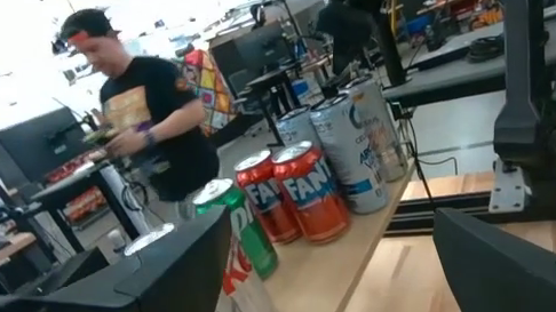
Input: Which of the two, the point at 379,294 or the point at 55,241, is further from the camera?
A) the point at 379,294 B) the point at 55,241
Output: B
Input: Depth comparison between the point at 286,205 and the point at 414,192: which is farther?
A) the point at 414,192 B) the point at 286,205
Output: A
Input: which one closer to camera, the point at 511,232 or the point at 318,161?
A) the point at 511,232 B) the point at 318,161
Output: B
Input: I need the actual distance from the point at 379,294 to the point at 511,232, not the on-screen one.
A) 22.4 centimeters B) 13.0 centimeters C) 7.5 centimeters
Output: A
